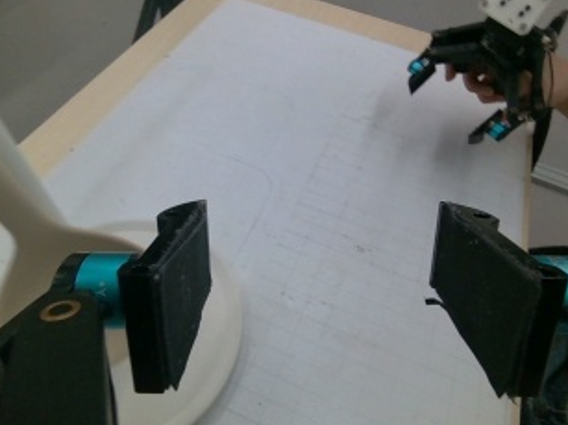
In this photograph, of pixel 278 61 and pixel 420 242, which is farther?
pixel 278 61

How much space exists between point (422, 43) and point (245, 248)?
0.502 meters

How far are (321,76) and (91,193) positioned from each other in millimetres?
361

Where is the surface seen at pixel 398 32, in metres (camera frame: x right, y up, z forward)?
(0.199, 0.312, 0.689)

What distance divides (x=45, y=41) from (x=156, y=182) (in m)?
1.493

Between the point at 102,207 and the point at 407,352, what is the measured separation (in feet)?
1.089

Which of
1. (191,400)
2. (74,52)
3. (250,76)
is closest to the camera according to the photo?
(191,400)

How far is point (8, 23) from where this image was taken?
1.584 m

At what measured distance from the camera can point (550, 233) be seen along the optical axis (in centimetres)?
129.6

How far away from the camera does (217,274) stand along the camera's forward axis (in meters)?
0.373

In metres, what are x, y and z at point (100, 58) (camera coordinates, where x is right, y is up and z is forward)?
(-0.699, 0.590, 1.511)

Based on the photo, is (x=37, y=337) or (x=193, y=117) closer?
(x=37, y=337)

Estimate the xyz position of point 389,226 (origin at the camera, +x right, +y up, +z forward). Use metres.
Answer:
(0.117, -0.015, 0.444)

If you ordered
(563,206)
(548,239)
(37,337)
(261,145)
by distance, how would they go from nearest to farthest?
1. (37,337)
2. (261,145)
3. (548,239)
4. (563,206)

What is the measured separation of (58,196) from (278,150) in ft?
0.824

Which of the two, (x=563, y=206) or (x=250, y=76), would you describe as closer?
(x=250, y=76)

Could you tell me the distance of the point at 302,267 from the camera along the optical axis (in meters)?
0.400

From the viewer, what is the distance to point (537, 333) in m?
0.075

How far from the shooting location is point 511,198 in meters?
0.484

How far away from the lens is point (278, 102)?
55.2cm

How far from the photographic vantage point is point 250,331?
35.5 centimetres

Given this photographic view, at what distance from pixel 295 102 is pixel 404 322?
328 mm

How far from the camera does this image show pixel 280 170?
0.477 m
